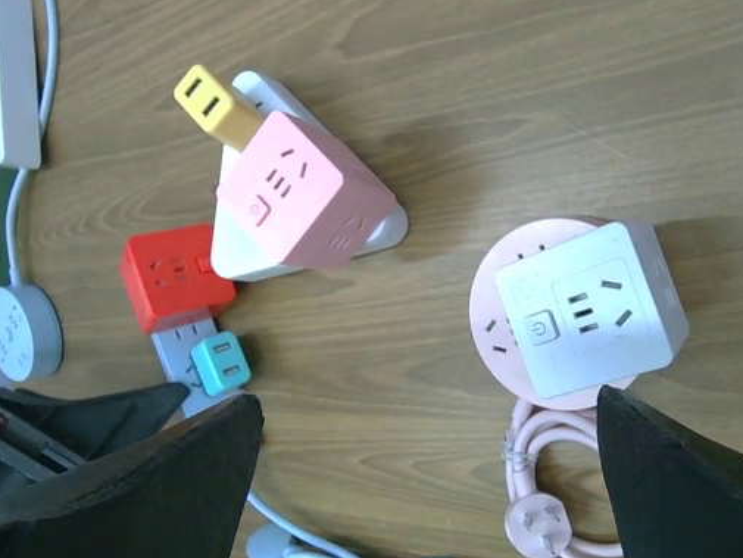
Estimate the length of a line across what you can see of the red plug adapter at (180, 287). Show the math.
Real size ≈ 6.5 cm
Edges: (164, 231), (189, 319)
Size in pixels = √((189 − 164)² + (319 − 231)²) = 91 px
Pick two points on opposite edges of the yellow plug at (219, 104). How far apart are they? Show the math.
Real size ≈ 2.7 cm
Edges: (201, 128), (231, 90)
Size in pixels = √((231 − 201)² + (128 − 90)²) = 48 px
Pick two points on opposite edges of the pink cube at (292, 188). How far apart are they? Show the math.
Real size ≈ 8.1 cm
Edges: (246, 150), (363, 246)
Size in pixels = √((363 − 246)² + (246 − 150)²) = 151 px
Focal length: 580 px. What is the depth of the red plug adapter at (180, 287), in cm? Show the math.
Depth = focal length × real size ÷ size in pixels = 580 × 6.5 ÷ 91 = 41.4 cm
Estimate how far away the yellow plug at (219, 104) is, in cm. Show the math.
Depth = focal length × real size ÷ size in pixels = 580 × 2.7 ÷ 48 = 32.6 cm
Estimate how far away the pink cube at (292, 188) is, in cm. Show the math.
Depth = focal length × real size ÷ size in pixels = 580 × 8.1 ÷ 151 = 31.1 cm
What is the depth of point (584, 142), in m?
0.303
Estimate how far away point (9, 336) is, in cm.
59.4
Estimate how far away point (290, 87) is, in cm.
39.3
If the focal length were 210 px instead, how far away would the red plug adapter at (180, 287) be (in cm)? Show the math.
Depth = focal length × real size ÷ size in pixels = 210 × 6.5 ÷ 91 = 15.0 cm
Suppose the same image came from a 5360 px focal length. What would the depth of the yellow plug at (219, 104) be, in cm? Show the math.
Depth = focal length × real size ÷ size in pixels = 5360 × 2.7 ÷ 48 = 301.5 cm
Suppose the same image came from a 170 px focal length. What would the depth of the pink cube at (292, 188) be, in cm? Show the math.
Depth = focal length × real size ÷ size in pixels = 170 × 8.1 ÷ 151 = 9.1 cm
